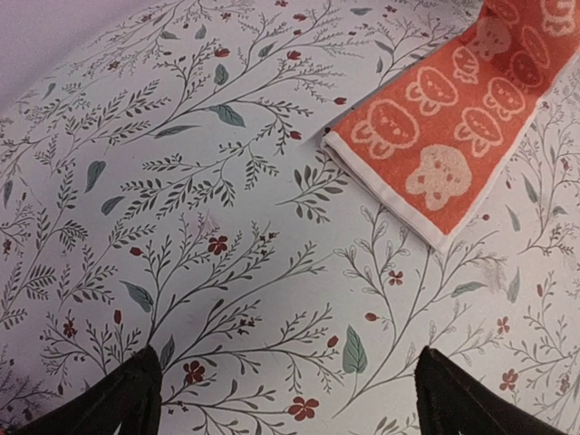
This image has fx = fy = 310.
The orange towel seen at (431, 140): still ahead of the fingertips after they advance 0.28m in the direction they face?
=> No.
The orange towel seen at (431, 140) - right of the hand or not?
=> Yes.
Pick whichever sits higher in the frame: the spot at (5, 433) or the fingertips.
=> The fingertips.
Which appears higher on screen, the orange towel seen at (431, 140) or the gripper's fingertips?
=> The orange towel seen at (431, 140).
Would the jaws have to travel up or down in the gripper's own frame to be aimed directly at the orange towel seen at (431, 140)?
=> Up.
